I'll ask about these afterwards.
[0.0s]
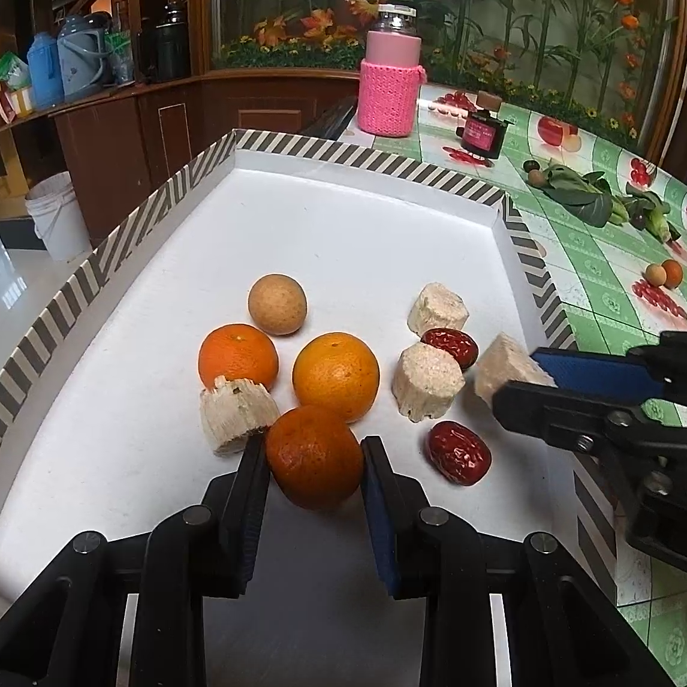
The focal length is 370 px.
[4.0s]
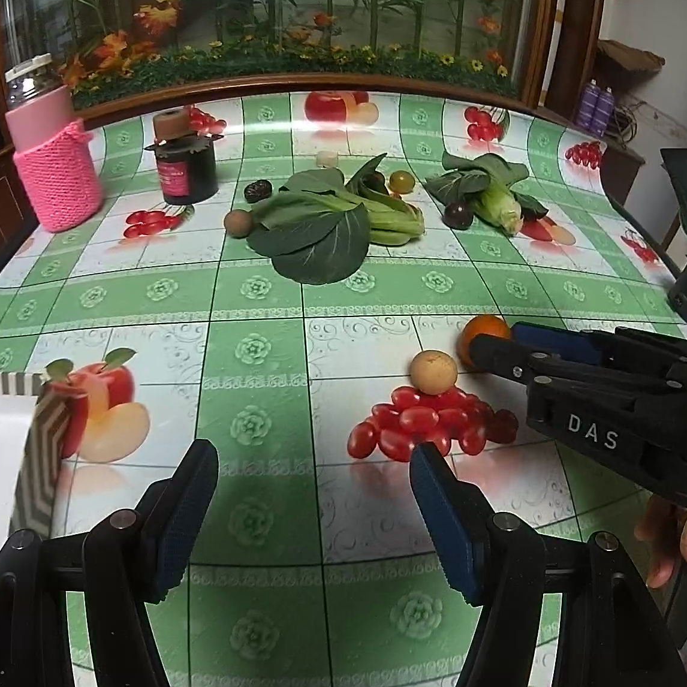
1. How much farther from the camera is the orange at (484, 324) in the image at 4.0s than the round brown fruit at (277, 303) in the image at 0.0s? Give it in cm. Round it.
3 centimeters
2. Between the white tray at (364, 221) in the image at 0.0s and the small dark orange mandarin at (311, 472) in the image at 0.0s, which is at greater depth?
The white tray
